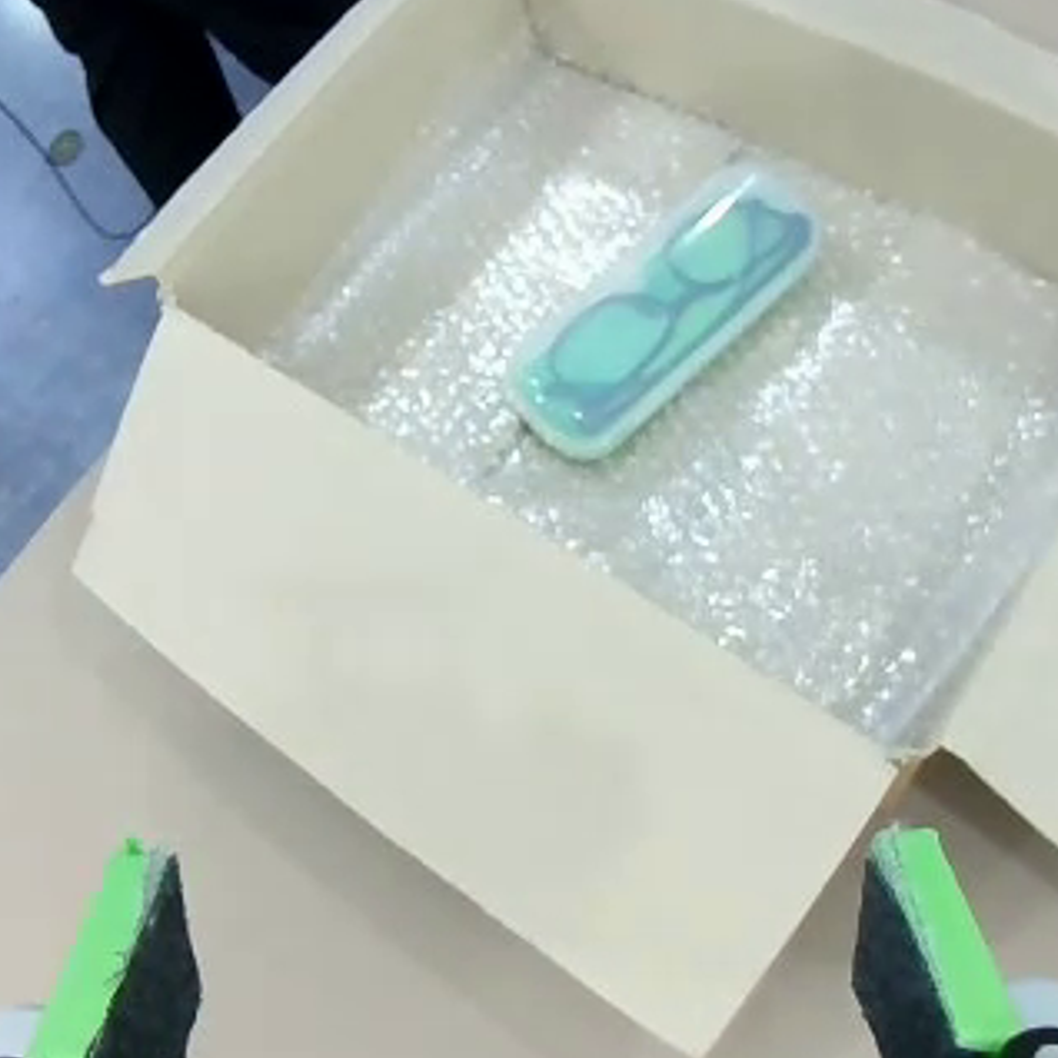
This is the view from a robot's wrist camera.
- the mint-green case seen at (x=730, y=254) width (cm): 5.7
